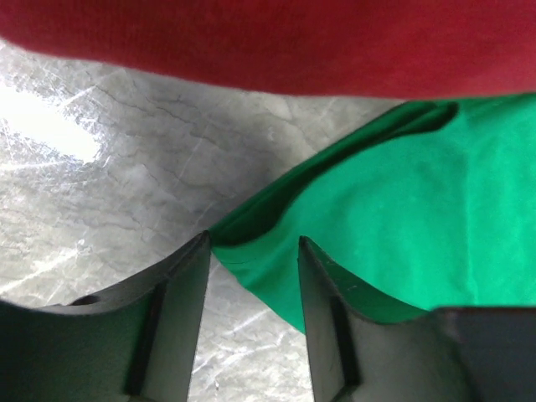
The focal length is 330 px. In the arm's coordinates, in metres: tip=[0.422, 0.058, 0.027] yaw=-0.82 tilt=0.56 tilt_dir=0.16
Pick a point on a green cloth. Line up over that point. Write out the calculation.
Green cloth: at (420, 201)
Spot straight below the gripper: (250, 235)
Error right in the image ≈ 0.092 m
Error up in the image ≈ 0.007 m
Image right, in the arm's axes = (cos(yaw), sin(yaw)) = (cos(-0.82), sin(-0.82)) = (0.682, -0.731)
Image up, in the arm's axes = (-sin(yaw), cos(yaw)) = (0.731, 0.682)
Move = error right × image right + error up × image up = 0.092 × (0.682, -0.731) + 0.007 × (0.731, 0.682) = (0.068, -0.062) m
Target = tip + move = (0.422, 0.058) + (0.068, -0.062) = (0.490, -0.004) m
Distance to move = √(0.068² + (-0.062)²) = 0.092 m
Already lined up (within 0.02 m)? 0.092 ≥ 0.02, so no
